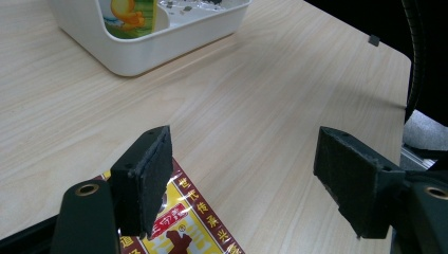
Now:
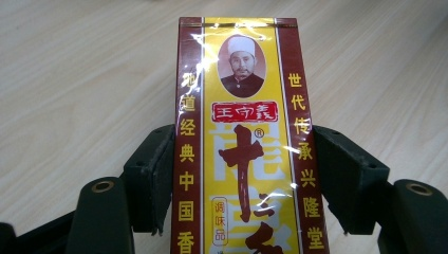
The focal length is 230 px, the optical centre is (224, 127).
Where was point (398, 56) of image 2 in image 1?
[304, 128]
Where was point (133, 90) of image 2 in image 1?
[108, 156]
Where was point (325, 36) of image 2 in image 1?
[257, 114]
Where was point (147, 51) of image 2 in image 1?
[119, 122]
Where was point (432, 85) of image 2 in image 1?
hidden
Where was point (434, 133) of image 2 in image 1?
hidden
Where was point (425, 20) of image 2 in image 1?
[315, 105]
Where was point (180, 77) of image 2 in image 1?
hidden
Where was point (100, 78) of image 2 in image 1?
[76, 146]
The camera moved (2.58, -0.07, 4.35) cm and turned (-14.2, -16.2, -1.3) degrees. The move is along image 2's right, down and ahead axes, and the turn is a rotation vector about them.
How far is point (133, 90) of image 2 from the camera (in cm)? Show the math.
Match in image 1: (108, 156)
Lens distortion: small
Without the rotation = (108, 156) rotated by (14.2, 16.2, 1.3) degrees = (181, 97)
Parallax in x = 181 - 133 = 48 px
Pixels from centre = 181 - 224 = -43 px
Depth = (focal length * move right - pixels from centre * move ahead) / parallax = (230 * 2.58 - (-43) * 4.35) / 48 = (593.4 - (-187.05)) / 48 = 780.45 / 48 = 16.3 cm
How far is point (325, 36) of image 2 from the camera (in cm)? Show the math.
Match in image 1: (257, 114)
Lens distortion: small
Without the rotation = (257, 114) rotated by (14.2, 16.2, 1.3) degrees = (333, 52)
Parallax in y = 52 - 36 = 16 px
Pixels from centre = 52 - 127 = -75 px
Depth = (focal length * move down - pixels from centre * move ahead) / parallax = (230 * (-0.07) - (-75) * 4.35) / 16 = (-16.1 - (-326.25)) / 16 = 310.15 / 16 = 19.4 cm
